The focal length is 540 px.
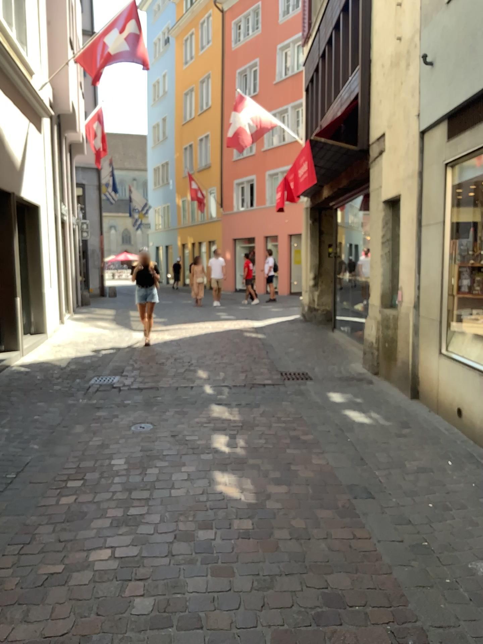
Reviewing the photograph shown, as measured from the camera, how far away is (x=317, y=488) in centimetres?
335

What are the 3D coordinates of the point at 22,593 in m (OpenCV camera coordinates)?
(-0.93, 1.16, 2.30)

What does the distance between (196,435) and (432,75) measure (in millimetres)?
3618

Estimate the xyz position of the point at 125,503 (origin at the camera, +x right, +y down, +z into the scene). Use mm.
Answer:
(-672, 1053, 3123)

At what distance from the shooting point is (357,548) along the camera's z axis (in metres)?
2.64

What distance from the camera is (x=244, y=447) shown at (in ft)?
13.3

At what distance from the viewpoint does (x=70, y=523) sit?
291 cm

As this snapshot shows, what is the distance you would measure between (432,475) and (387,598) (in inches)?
56.0

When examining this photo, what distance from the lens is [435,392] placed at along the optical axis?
4.84m

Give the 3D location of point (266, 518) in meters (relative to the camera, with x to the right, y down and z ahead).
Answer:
(0.13, 1.07, 2.93)

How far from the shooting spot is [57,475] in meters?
3.58

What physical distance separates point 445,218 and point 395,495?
2474 millimetres

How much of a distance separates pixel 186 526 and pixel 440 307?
3.03 metres

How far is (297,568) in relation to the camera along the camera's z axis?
245 cm

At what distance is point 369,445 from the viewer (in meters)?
4.14

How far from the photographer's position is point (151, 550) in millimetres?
2596

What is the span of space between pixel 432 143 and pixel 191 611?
13.8 ft
